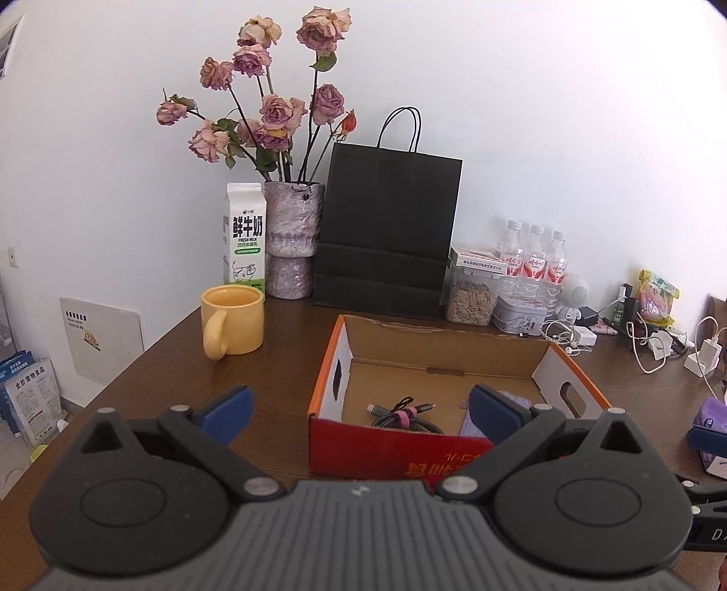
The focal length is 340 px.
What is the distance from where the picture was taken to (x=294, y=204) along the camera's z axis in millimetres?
621

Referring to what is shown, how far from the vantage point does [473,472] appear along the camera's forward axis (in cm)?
6.4

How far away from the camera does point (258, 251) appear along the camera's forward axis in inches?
24.59

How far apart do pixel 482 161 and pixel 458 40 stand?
30.9 cm

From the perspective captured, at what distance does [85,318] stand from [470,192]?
4.074 ft

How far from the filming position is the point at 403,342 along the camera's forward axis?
1.566ft

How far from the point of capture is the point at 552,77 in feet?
1.941

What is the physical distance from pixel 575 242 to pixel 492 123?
14.11 inches

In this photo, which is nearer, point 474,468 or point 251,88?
point 474,468

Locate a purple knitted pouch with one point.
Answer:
(470,428)

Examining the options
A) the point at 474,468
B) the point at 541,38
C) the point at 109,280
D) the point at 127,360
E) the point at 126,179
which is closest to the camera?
the point at 474,468

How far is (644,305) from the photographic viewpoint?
71.8cm

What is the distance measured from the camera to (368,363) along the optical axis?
0.488m

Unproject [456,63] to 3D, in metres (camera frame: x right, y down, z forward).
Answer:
(0.215, -0.546, 0.608)

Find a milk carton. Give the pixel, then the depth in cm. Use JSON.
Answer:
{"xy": [244, 234], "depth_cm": 59.8}

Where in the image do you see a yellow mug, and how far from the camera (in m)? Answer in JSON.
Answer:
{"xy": [234, 325], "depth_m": 0.446}

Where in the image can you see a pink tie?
[405, 416]

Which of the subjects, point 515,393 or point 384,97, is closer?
point 515,393

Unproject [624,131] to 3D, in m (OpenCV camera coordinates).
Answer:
(0.700, -0.459, 0.609)

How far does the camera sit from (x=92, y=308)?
2.842 ft

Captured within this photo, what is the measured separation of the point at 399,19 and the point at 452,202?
1.555 ft
